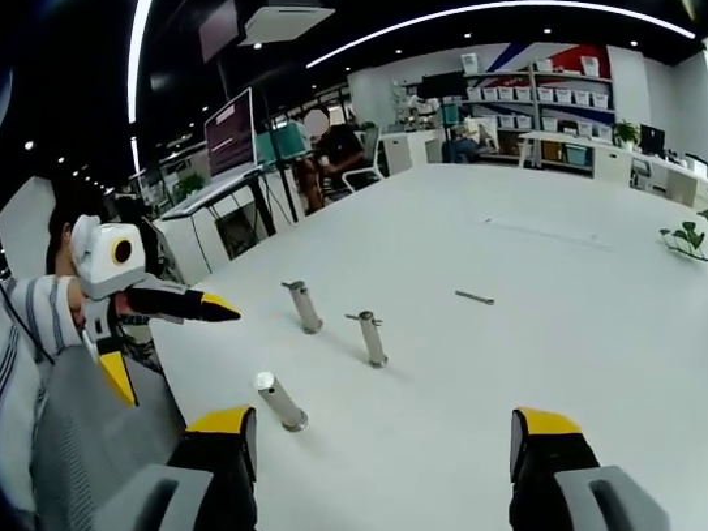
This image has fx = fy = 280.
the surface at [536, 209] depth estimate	0.5 meters
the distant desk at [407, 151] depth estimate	3.4 meters
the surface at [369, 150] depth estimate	2.3 meters
